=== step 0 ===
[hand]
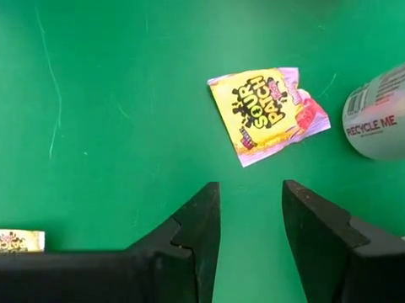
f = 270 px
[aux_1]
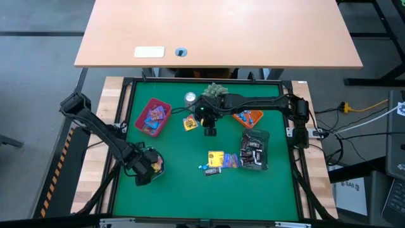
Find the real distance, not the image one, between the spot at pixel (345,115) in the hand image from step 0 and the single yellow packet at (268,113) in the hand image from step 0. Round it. 6 centimetres
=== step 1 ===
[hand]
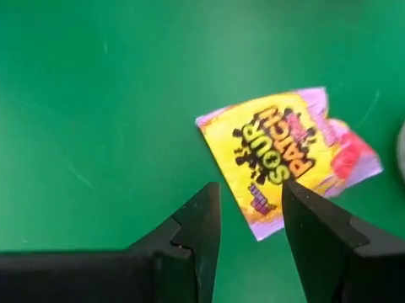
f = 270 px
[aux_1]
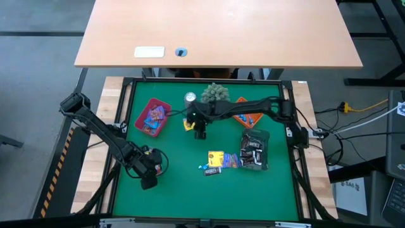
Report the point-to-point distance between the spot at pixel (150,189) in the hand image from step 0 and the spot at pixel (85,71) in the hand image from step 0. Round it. 11 centimetres
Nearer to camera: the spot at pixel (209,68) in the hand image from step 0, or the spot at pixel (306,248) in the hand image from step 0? the spot at pixel (306,248) in the hand image from step 0
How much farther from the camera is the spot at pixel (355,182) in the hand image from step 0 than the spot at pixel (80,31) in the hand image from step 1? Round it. 5 centimetres
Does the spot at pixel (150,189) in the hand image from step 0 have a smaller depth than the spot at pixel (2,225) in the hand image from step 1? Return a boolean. false
